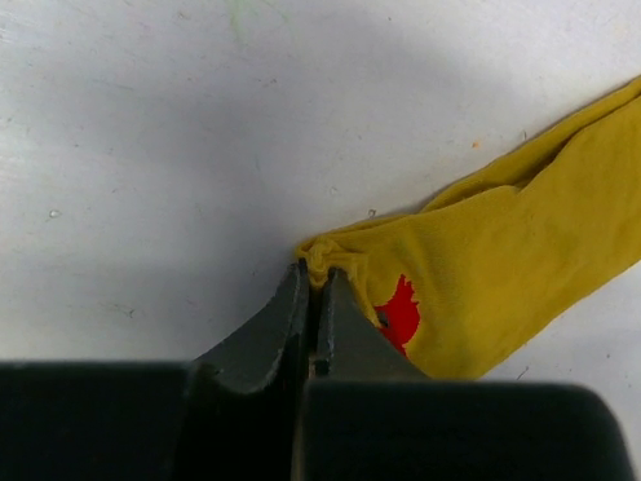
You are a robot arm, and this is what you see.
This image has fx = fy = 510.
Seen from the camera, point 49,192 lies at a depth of 12.0 cm.
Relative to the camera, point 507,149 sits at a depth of 17.4 cm.
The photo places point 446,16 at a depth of 14.4 cm.
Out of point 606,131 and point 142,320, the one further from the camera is point 606,131.
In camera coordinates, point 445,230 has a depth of 16.3 cm.
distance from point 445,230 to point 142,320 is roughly 9.5 cm
